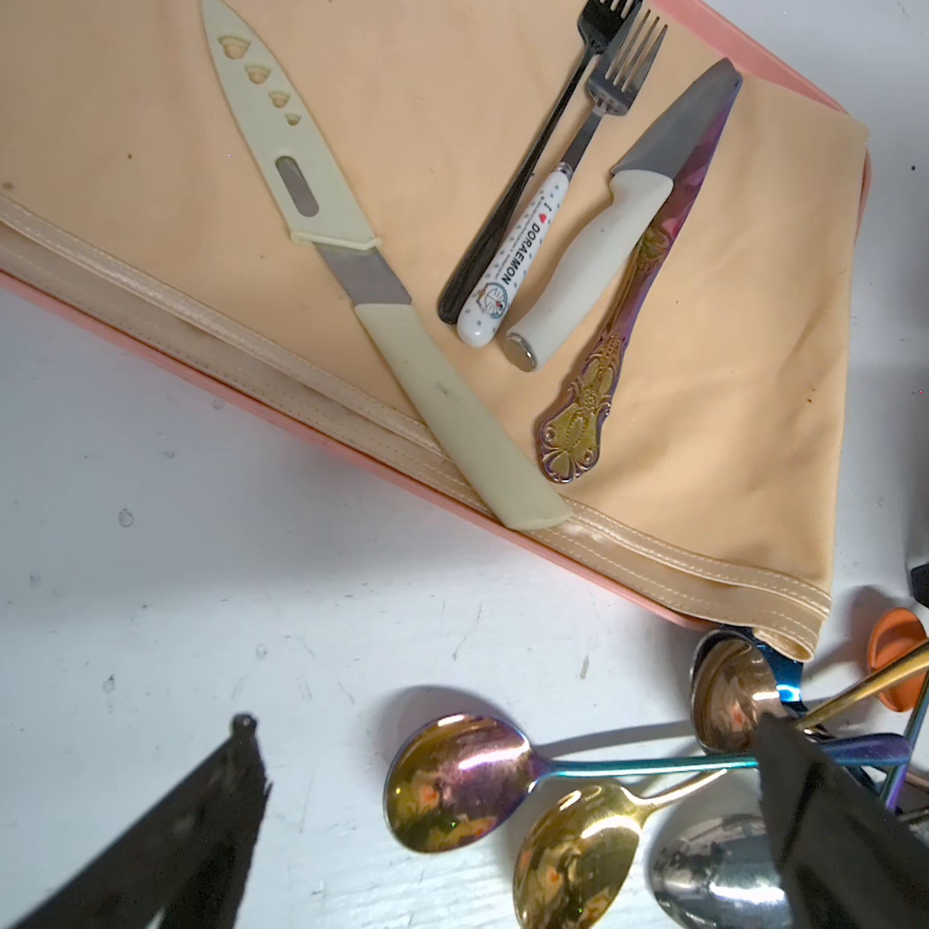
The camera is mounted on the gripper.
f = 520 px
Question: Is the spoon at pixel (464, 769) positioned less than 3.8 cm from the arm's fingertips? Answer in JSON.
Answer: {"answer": false}

